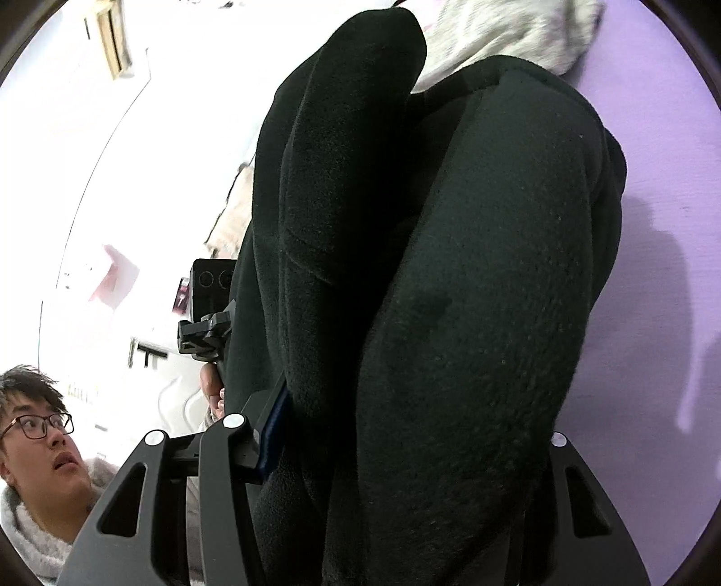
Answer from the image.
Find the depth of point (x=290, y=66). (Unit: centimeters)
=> roughly 112.5 centimeters
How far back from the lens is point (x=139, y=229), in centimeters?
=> roughly 130.2 centimeters
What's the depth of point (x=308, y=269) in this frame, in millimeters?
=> roughly 84 millimeters
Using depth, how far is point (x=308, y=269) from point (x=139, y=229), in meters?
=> roughly 1.850 meters
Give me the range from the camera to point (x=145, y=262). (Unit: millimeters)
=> roughly 1321 millimeters
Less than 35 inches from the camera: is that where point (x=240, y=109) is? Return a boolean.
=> false
